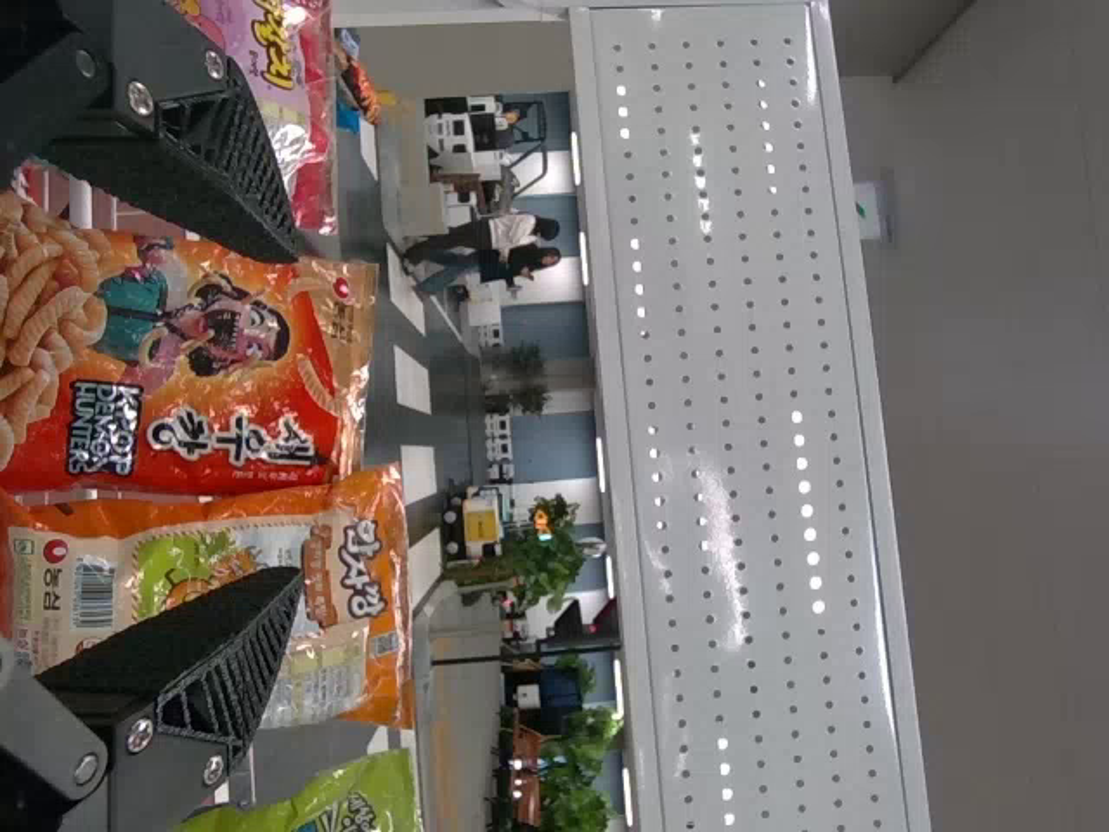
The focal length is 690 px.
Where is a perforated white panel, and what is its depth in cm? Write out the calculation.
Location: (745, 418)
Endpoints: (599, 432), (881, 404)
Size in the image = √((881 − 599)² + (432 − 404)²) = 283 px
Actual size ≈ 19.6 cm
Distance = focal length × actual size / size in the image = 690 × 19.6 / 283 = 47.8 cm
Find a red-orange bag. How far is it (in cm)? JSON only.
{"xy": [208, 373], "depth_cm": 39.3}
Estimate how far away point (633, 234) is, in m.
0.467
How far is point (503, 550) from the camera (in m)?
7.704
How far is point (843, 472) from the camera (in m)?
0.459
